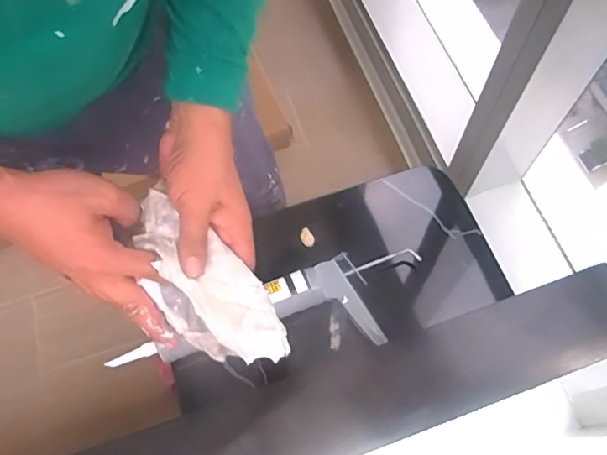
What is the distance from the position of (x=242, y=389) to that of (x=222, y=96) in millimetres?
430

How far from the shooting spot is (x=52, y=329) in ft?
4.368

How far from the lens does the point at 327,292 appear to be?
71.9cm

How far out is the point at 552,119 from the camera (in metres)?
1.086

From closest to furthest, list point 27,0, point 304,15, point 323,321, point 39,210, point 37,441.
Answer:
1. point 27,0
2. point 39,210
3. point 323,321
4. point 37,441
5. point 304,15

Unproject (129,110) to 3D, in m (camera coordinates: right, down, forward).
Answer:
(-0.206, -0.139, 0.614)

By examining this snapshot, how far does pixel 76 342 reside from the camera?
4.356ft

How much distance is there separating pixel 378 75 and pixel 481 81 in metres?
0.304

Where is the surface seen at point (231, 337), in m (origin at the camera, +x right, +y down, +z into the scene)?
(-0.062, 0.094, 0.442)

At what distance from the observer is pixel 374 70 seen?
1522 mm

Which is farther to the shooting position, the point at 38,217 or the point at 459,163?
the point at 459,163

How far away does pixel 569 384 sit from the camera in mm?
1005

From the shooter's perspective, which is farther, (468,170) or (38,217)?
(468,170)

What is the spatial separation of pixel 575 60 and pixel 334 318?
2.396 feet

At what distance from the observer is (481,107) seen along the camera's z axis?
0.993 meters

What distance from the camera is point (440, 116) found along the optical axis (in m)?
1.273

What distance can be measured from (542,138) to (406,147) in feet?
1.347

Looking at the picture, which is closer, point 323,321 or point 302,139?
point 323,321

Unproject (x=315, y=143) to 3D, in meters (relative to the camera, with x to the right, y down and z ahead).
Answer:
(0.036, -0.252, 1.540)

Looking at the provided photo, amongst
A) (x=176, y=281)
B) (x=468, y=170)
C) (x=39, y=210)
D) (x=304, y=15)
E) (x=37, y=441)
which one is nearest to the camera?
(x=39, y=210)

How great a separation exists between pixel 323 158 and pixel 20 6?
1.263m

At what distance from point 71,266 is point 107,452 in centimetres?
24.0

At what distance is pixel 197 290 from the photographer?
43.7 cm
